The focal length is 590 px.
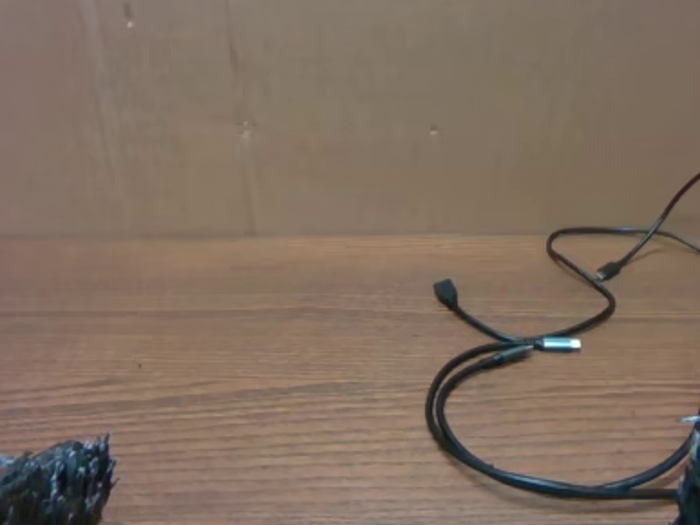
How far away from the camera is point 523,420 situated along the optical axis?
1.178 feet

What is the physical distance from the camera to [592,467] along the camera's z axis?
320 millimetres

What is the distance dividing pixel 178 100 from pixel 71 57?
0.359 feet

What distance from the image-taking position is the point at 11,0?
0.580 metres

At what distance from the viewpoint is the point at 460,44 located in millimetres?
543

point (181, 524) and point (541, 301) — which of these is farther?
point (541, 301)

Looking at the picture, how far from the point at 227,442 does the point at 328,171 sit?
32.5cm

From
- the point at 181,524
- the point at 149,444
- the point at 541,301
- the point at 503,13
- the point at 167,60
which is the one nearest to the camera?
the point at 181,524

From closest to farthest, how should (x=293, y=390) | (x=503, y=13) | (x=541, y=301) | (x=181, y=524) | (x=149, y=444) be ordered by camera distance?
(x=181, y=524) → (x=149, y=444) → (x=293, y=390) → (x=541, y=301) → (x=503, y=13)

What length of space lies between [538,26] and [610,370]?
32.1 centimetres

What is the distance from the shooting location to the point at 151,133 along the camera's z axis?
2.030 feet

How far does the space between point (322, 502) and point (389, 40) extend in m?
0.414

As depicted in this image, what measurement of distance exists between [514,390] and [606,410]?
0.059 m

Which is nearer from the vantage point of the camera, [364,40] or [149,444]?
[149,444]

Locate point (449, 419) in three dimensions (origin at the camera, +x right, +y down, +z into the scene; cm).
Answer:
(6.3, 9.8, 36.6)

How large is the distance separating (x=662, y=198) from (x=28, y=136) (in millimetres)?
663

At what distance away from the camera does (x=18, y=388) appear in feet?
1.404

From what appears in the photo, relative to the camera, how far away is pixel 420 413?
0.374 m

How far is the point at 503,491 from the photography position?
312 millimetres

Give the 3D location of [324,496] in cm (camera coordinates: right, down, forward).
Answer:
(-1.3, 12.7, 32.0)

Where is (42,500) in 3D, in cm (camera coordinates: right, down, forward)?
(-4.1, 3.2, 8.2)

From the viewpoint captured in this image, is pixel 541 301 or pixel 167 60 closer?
pixel 541 301

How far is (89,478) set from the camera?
9.4 cm
